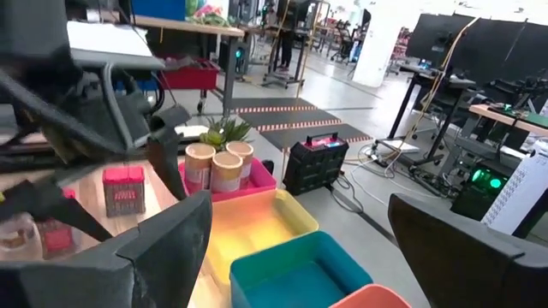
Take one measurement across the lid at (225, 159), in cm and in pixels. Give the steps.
True span ≈ 5.7 cm
Opposite edges: (212, 159), (241, 159)
Span in pixels = 241 - 212 = 29 px
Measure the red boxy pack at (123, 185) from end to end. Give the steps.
True span ≈ 9.0 cm
Opposite edges: (122, 167), (126, 214)
Span in pixels = sqrt((126 - 122)^2 + (214 - 167)^2) = 47 px
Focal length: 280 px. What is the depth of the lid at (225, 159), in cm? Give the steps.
Distance from the camera = focal length * true span / span in pixels = 280 * 5.7 / 29 = 55.0 cm
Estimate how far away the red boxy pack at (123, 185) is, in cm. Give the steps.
Distance from the camera = focal length * true span / span in pixels = 280 * 9.0 / 47 = 53.6 cm
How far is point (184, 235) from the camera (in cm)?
8.0
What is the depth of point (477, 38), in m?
2.917
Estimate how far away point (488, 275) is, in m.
0.063
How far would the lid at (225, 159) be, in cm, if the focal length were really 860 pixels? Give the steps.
Distance from the camera = focal length * true span / span in pixels = 860 * 5.7 / 29 = 169.0 cm
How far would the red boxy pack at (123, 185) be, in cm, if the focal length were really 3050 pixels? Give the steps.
Distance from the camera = focal length * true span / span in pixels = 3050 * 9.0 / 47 = 584.0 cm
